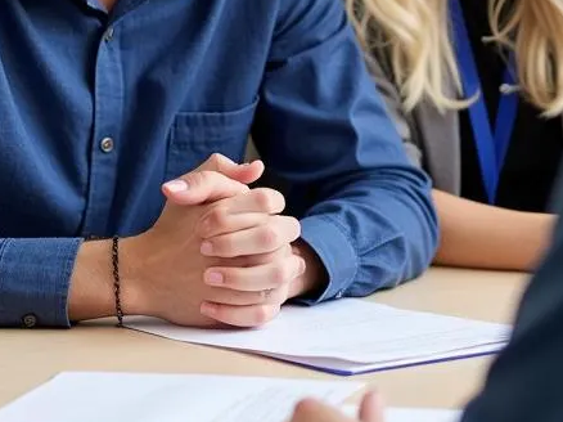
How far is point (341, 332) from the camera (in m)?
1.918
